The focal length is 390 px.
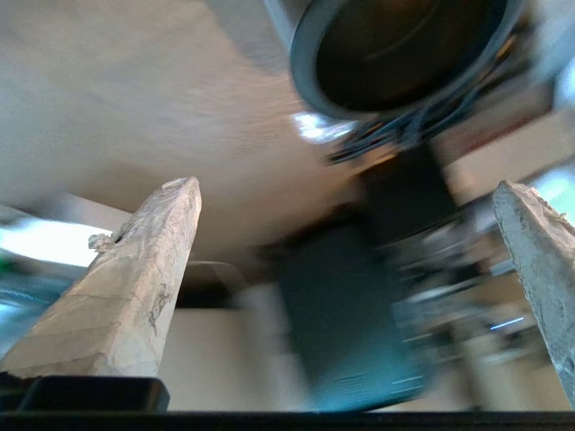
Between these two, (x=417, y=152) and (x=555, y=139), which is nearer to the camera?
(x=555, y=139)

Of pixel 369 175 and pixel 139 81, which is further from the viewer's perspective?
pixel 369 175

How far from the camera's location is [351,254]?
134.9 cm

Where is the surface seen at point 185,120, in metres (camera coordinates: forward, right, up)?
(0.785, -0.199, 0.187)

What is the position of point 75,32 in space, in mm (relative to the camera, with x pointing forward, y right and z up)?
(563, -295, 256)

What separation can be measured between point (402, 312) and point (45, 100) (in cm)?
106.1

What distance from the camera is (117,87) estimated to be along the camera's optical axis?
2.188ft

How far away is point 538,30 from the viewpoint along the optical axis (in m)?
0.816

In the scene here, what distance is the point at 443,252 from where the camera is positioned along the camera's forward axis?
3.713 feet

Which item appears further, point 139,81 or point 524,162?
point 524,162

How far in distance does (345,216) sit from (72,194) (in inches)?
34.11

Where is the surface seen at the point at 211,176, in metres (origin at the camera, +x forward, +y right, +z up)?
(0.995, -0.191, 0.096)

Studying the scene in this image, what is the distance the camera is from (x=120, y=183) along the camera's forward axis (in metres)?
0.915

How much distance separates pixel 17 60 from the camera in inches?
22.67

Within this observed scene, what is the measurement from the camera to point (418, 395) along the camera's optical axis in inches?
44.18

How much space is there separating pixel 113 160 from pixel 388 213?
28.99 inches

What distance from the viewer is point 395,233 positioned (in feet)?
3.707

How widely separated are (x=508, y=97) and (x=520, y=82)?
51mm

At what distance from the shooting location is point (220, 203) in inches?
44.15

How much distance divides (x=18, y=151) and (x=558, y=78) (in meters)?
1.221

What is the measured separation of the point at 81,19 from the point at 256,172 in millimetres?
547

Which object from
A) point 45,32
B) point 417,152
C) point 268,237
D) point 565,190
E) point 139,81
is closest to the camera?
point 45,32

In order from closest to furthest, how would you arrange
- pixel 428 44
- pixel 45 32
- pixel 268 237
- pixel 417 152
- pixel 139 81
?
pixel 428 44, pixel 45 32, pixel 139 81, pixel 417 152, pixel 268 237
